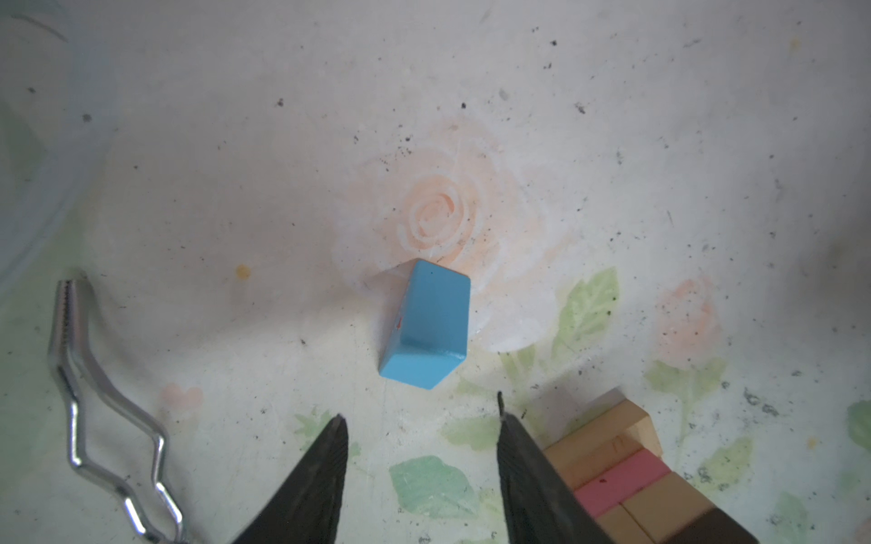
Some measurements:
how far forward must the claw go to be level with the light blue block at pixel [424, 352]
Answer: Roughly 3.3 cm.
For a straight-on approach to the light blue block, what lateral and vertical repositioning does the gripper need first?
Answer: Just 0.1 cm right and 0.3 cm up.
